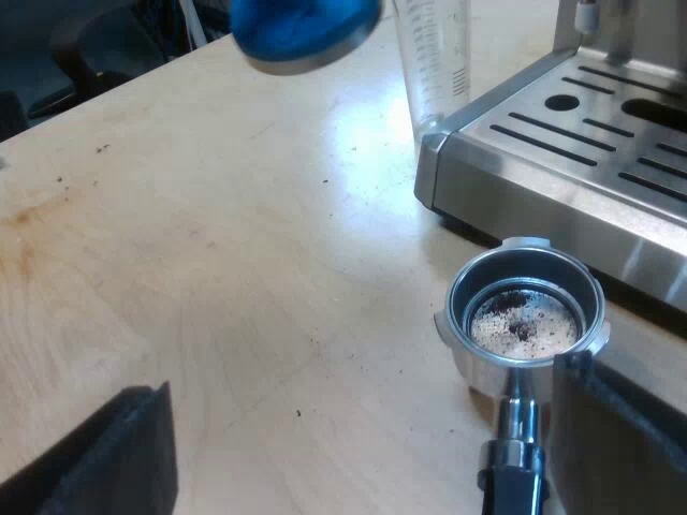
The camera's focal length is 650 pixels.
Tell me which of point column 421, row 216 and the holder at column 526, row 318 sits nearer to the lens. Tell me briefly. Going with the holder at column 526, row 318.
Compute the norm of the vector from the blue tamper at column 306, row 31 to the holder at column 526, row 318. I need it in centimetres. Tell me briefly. Just about 14.6 cm.
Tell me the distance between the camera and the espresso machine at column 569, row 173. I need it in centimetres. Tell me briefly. Roughly 32.1 cm.
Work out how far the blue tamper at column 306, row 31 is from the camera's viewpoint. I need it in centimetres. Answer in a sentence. I'd say 19.8 cm.
